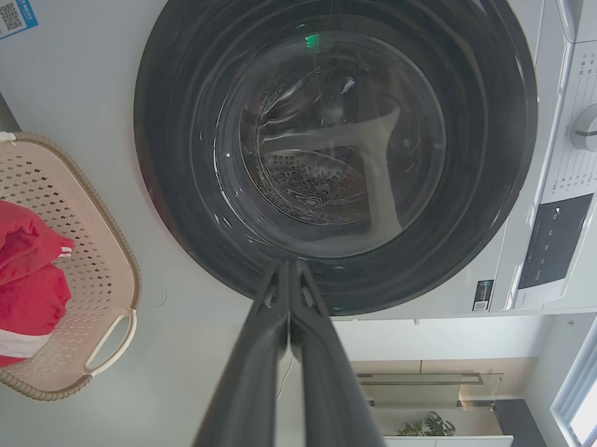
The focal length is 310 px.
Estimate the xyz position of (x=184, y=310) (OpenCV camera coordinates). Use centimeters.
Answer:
(-20.7, 15.9, 55.3)

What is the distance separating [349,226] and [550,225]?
0.252 m

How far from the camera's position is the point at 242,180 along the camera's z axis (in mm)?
441

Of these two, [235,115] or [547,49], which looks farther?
[235,115]

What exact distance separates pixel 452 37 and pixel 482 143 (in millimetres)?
115

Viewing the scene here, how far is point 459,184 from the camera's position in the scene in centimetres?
36.2

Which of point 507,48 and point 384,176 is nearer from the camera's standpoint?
point 507,48

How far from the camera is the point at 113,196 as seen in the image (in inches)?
17.50

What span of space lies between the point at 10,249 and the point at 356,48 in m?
0.427

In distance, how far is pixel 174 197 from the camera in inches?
15.41

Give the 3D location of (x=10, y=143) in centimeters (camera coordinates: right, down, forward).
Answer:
(-29.8, -8.3, 29.7)

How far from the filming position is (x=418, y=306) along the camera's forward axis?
0.483 meters

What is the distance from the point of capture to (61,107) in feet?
1.257

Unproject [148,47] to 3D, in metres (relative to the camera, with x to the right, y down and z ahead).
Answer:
(-0.159, -0.188, 0.313)

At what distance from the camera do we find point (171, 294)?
1.757ft

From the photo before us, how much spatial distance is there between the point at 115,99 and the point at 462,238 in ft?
1.521

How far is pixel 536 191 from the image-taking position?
0.357m

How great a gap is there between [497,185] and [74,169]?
0.505 meters

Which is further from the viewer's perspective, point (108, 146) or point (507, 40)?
point (108, 146)

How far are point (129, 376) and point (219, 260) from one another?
403 mm

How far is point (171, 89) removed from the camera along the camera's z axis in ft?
1.093
